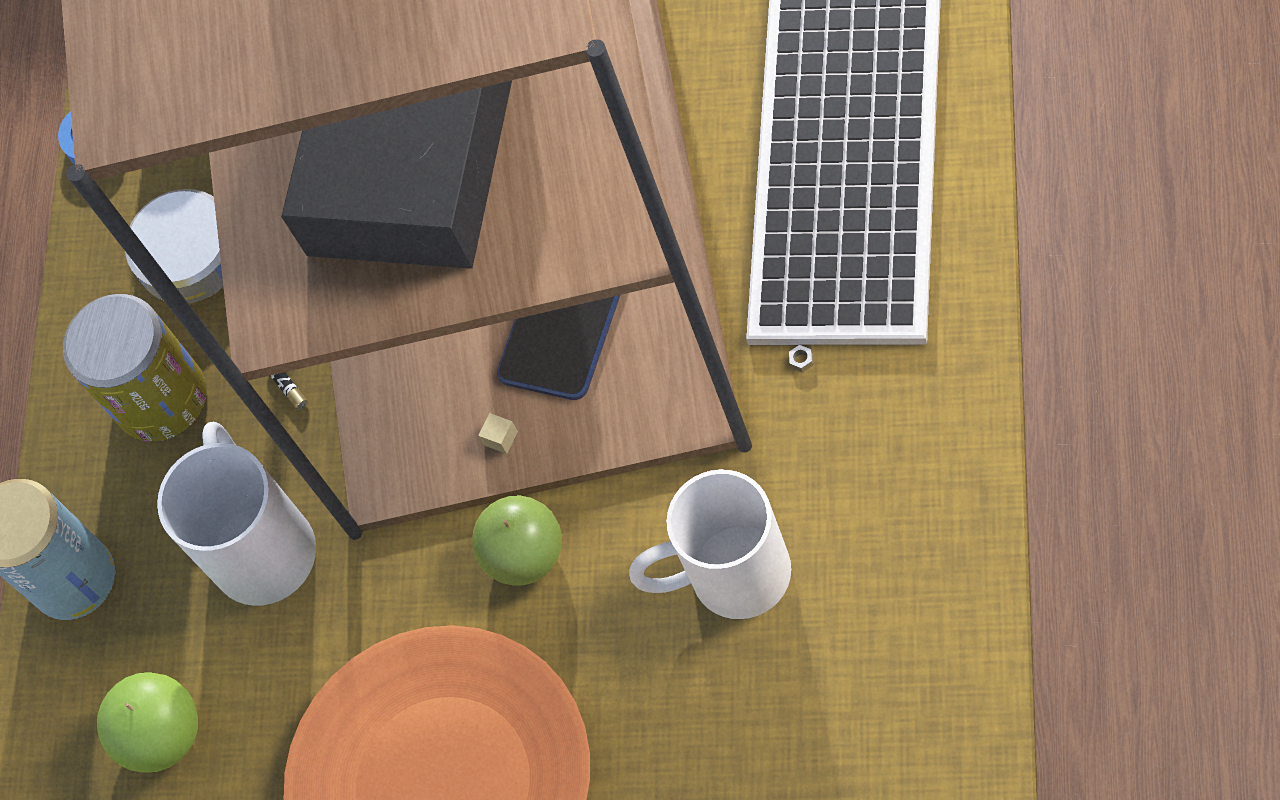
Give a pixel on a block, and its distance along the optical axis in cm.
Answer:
[498,433], 193.8 cm

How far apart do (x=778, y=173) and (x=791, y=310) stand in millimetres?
113

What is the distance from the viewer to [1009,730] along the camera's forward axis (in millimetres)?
1815

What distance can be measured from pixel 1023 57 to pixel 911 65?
3.647 feet

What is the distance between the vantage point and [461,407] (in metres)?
1.973

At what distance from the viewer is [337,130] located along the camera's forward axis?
5.569 feet

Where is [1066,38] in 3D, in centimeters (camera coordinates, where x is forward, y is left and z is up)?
(309.0, -48.9, 41.4)

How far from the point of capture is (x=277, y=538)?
74.27 inches

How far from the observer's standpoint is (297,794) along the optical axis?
1867mm

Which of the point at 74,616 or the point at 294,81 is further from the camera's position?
the point at 74,616

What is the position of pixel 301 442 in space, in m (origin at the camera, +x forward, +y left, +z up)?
(1.999, 0.251, -0.032)

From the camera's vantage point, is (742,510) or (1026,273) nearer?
(742,510)

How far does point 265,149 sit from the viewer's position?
1769 millimetres

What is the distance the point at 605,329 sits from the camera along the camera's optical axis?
1969 mm

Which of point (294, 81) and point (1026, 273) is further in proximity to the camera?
point (1026, 273)

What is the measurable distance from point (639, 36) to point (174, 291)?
59.4cm

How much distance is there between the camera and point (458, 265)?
5.589ft

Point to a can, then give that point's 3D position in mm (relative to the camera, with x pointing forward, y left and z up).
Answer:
(134, 367), at (1922, 360, 23)

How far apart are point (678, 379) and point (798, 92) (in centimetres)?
24.6
